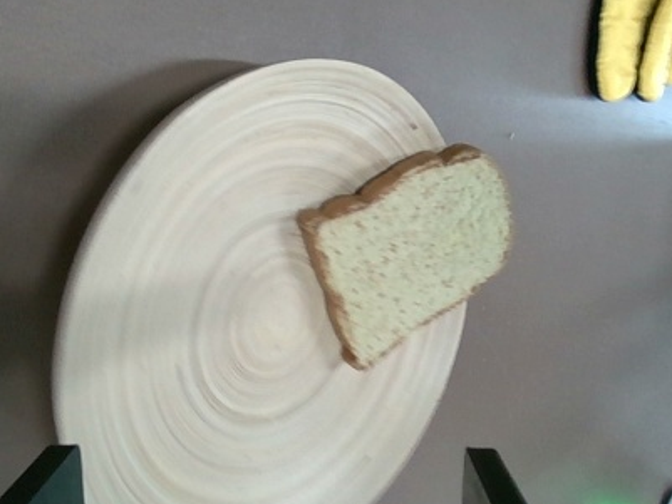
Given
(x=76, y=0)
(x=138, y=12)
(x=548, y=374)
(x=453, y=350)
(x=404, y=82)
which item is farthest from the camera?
(x=548, y=374)

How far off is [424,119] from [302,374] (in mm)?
180

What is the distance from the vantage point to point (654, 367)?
100.3 centimetres

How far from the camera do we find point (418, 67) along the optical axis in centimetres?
46.5

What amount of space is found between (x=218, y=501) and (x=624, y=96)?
1.856 feet

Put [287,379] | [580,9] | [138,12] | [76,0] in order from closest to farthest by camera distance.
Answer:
[76,0], [138,12], [287,379], [580,9]

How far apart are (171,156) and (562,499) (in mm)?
732

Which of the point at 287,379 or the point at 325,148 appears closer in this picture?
the point at 325,148

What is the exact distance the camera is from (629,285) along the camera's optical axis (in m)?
0.848

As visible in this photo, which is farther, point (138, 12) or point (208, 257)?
point (208, 257)

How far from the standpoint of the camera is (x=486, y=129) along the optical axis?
54.0cm

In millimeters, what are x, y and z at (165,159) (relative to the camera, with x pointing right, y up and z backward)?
(-77, 41, -289)

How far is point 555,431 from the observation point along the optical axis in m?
0.762

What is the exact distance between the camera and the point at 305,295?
0.411 meters

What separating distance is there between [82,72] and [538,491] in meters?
0.691

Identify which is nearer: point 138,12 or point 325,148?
point 138,12

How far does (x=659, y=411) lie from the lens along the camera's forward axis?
1.061m

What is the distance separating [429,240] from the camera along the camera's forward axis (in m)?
0.428

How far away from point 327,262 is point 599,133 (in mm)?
438

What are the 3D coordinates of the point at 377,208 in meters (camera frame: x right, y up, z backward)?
(0.025, 0.027, -0.398)

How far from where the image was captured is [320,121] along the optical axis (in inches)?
14.42

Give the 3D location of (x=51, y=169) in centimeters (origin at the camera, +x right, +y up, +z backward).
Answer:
(-13.1, 3.8, -29.2)

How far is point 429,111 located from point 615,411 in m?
0.621
